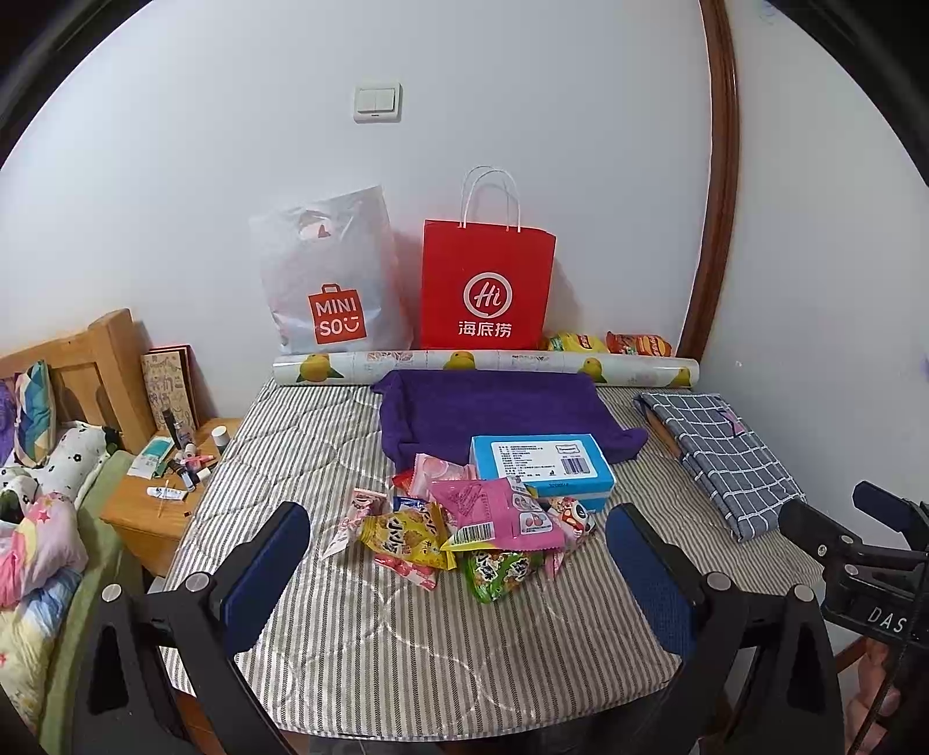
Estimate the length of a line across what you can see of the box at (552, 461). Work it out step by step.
Actual size ≈ 17.1 cm
Edges: (471, 440), (614, 478)
Apparent size = √((614 − 471)² + (478 − 440)²) = 148 px
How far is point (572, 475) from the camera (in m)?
0.37
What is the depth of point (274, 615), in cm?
25.3
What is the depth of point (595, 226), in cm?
65.4
